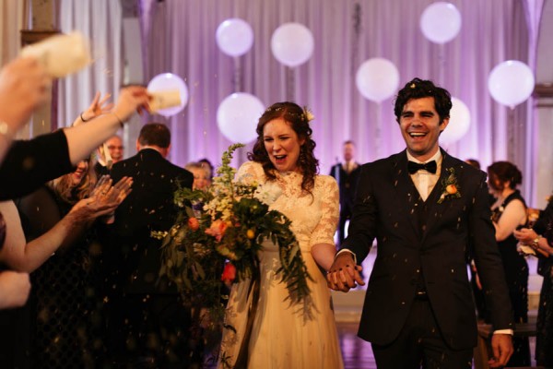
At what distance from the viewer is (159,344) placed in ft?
18.1

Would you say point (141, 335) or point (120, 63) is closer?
point (141, 335)

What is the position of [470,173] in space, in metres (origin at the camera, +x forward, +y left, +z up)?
(3.43, -0.86, 0.05)

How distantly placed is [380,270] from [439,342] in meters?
0.39

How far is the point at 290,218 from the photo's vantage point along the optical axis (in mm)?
3902

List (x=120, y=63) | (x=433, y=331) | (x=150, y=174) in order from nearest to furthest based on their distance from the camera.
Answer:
(x=433, y=331) < (x=150, y=174) < (x=120, y=63)

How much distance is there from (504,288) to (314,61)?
444 inches

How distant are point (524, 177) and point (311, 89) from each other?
4.15 m

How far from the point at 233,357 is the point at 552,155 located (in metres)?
10.8

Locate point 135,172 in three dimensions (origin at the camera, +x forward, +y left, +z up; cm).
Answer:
(532, 97, 8)

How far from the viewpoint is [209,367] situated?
6438mm

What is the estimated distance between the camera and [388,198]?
11.3 ft

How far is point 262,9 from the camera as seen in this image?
46.6ft

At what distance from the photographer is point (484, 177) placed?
11.3ft

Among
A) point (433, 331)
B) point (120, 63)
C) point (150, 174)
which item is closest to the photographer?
point (433, 331)

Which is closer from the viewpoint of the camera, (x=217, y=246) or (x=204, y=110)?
(x=217, y=246)

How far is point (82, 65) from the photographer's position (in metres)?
1.75

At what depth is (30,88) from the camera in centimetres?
171

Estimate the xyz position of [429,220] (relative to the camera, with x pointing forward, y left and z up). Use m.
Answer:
(3.33, -0.65, -0.16)

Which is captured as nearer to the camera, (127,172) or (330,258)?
(330,258)

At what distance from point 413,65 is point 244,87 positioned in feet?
10.1

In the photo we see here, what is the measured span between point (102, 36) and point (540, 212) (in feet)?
25.9

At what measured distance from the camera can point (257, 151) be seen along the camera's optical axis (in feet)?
13.4
